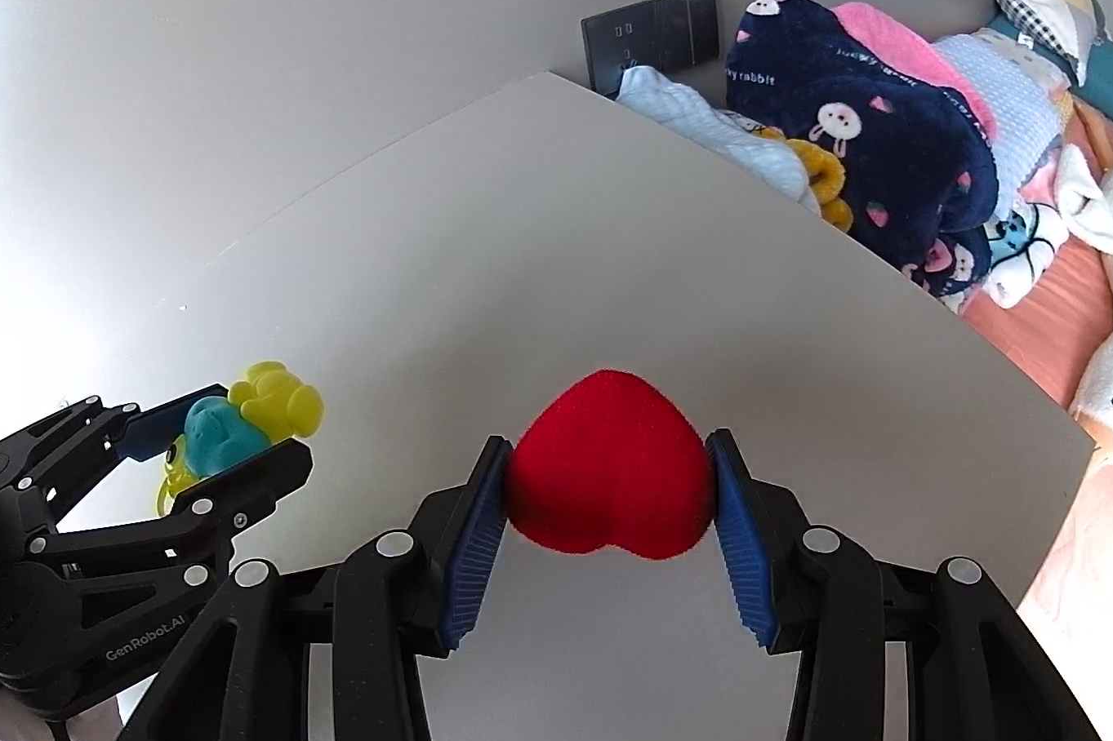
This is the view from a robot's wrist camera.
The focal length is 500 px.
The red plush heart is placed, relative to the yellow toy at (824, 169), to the left in this shot.
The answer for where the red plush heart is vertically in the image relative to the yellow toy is down.
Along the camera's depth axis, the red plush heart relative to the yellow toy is closer.
